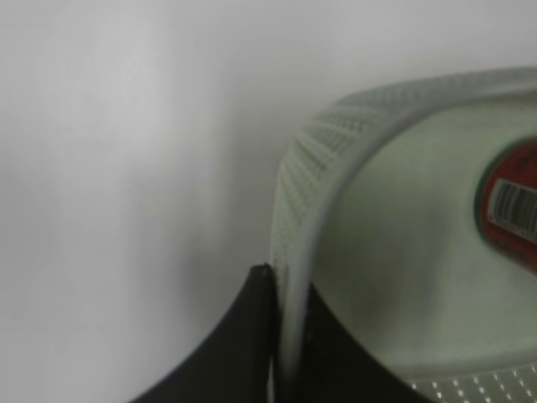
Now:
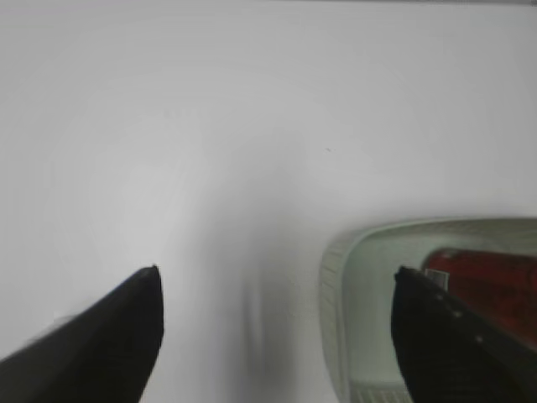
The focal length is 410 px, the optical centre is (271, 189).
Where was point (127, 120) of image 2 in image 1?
out of view
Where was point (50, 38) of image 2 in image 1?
out of view
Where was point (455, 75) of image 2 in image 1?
out of view
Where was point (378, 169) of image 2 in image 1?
out of view
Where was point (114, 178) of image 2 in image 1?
out of view
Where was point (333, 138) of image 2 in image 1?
out of view
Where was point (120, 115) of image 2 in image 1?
out of view
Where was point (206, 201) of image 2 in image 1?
out of view
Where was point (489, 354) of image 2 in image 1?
on the gripper
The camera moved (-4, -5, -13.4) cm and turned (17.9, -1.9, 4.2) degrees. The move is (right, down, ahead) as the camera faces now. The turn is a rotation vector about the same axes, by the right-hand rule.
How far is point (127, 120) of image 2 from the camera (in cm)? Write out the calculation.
Same point in image 1: out of view, so can't triangulate
Depth ≈ 33.7 cm
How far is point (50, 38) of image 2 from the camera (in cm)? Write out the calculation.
Same point in image 1: out of view, so can't triangulate
Depth ≈ 33.1 cm
